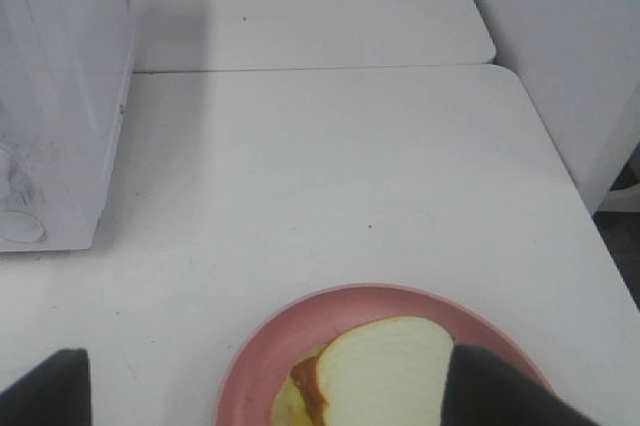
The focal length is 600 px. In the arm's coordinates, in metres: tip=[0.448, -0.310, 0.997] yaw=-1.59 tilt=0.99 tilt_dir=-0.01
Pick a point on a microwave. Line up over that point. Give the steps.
Microwave: pixel (28, 41)
Going straight down, the gripper lands: below the picture
Offset right in the picture ≈ -0.129 m
Offset up in the picture ≈ 0.239 m
Picture right, in the arm's axes = (cos(yaw), sin(yaw)) = (cos(-1.59), sin(-1.59)) = (-0.019, -1.000)
Picture up, in the arm's axes = (-sin(yaw), cos(yaw)) = (1.000, -0.019)
Move = offset right × picture right + offset up × picture up = -0.129 × (-0.019, -1.000) + 0.239 × (1.000, -0.019) = (0.241, 0.124) m
Goal = tip + move = (0.448, -0.310) + (0.241, 0.124) = (0.689, -0.186) m
Distance to move = √(0.241² + 0.124²) = 0.271 m
Lined up before moving (within 0.02 m)? 0.271 ≥ 0.02, so no
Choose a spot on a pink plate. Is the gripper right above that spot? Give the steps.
Pink plate: pixel (250, 384)
Going straight down, the gripper lands: below the picture
Offset right in the picture ≈ -0.007 m
Offset up in the picture ≈ 0.102 m
Picture right, in the arm's axes = (cos(yaw), sin(yaw)) = (cos(-1.59), sin(-1.59)) = (-0.019, -1.000)
Picture up, in the arm's axes = (-sin(yaw), cos(yaw)) = (1.000, -0.019)
Move = offset right × picture right + offset up × picture up = -0.007 × (-0.019, -1.000) + 0.102 × (1.000, -0.019) = (0.102, 0.005) m
Goal = tip + move = (0.448, -0.310) + (0.102, 0.005) = (0.550, -0.305) m
Distance to move = √(0.102² + 0.005²) = 0.102 m
Lined up (within 0.02 m)? 0.102 ≥ 0.02, so no
